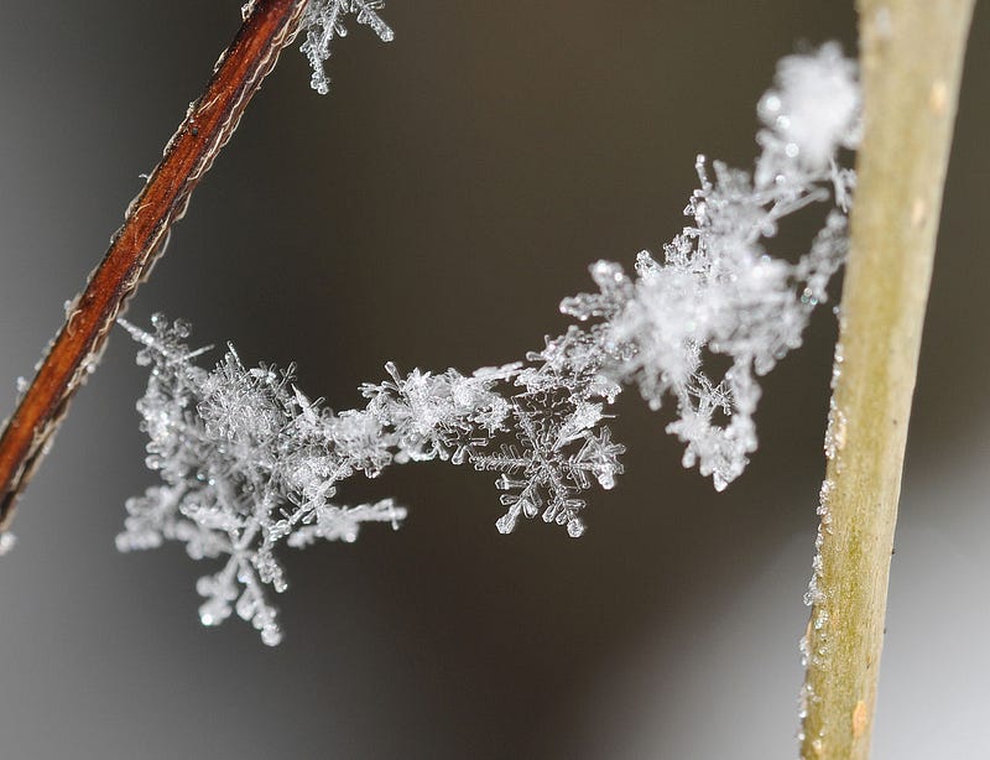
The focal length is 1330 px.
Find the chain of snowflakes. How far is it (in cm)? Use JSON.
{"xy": [524, 406], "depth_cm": 2.9}
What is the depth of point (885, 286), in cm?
2.1
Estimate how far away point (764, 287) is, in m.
0.024
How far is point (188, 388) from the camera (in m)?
0.028
